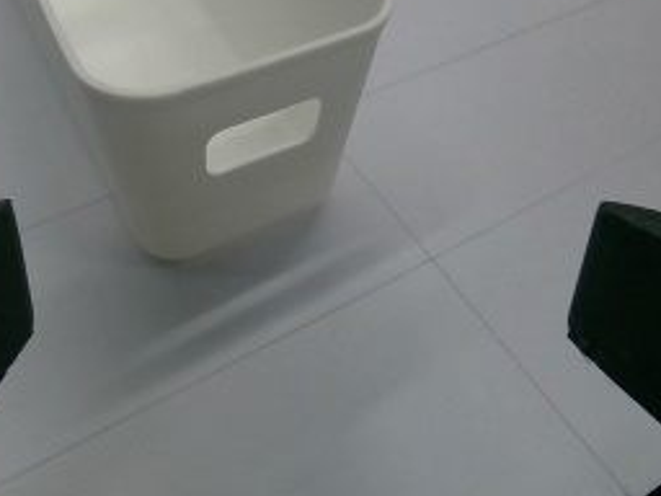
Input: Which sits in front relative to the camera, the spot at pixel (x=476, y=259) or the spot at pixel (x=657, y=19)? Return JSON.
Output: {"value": "spot at pixel (x=476, y=259)"}
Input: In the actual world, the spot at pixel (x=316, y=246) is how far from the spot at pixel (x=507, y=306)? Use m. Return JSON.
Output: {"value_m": 0.079}
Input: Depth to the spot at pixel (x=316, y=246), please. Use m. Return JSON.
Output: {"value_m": 0.233}
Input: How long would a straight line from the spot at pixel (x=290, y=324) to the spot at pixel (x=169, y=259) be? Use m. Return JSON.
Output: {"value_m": 0.056}
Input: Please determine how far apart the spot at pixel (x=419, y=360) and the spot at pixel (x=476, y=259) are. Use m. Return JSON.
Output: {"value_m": 0.054}
